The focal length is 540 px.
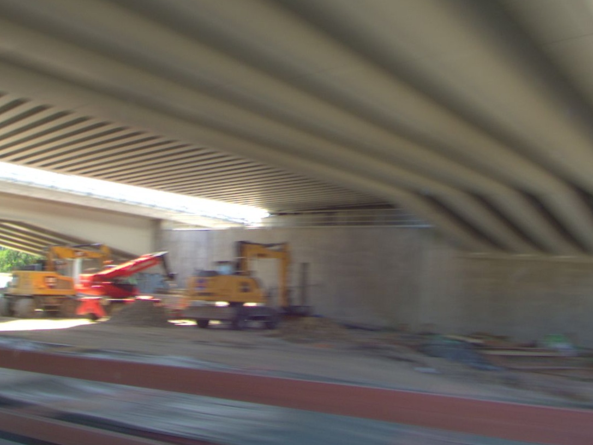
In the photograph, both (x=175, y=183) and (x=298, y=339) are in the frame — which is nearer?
(x=298, y=339)

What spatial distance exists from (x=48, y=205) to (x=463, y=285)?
24306 millimetres

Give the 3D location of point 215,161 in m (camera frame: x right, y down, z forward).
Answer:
(-3.37, -2.41, 22.17)

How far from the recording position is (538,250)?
27.6 meters

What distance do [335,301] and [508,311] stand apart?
884 cm

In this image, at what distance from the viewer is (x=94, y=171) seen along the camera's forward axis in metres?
25.6

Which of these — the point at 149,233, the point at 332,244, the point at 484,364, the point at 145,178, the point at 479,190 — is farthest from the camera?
the point at 149,233

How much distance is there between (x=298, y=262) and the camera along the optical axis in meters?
32.6

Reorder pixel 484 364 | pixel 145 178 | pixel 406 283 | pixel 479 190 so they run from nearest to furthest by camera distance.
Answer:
pixel 479 190 → pixel 484 364 → pixel 145 178 → pixel 406 283

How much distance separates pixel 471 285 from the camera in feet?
93.6

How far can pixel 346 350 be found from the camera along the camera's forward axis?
17.2 m

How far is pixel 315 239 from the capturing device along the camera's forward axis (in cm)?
3230

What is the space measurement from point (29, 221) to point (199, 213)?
1343cm

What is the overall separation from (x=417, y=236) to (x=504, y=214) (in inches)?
214

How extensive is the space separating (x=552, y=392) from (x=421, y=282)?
42.0 feet

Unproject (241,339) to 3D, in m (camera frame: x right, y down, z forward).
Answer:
(-1.99, 4.09, 19.22)

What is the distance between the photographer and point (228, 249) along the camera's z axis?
34.6 metres

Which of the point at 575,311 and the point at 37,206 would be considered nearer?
the point at 575,311

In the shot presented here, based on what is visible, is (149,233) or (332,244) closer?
(332,244)

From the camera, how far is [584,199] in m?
22.4

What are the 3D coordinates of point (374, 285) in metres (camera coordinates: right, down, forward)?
(4.26, 3.40, 30.54)

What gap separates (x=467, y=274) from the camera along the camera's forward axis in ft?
94.1

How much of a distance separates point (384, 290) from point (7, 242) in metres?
28.2
